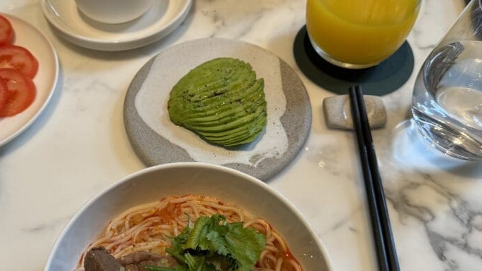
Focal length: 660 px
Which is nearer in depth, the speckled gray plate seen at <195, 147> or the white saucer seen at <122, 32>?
The speckled gray plate
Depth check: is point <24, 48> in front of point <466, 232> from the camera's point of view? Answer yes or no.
No
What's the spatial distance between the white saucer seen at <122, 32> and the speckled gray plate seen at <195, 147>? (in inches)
5.8 in
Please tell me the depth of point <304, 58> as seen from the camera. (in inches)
22.9 in
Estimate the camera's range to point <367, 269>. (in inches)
18.4 in
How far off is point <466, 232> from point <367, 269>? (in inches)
3.3 in
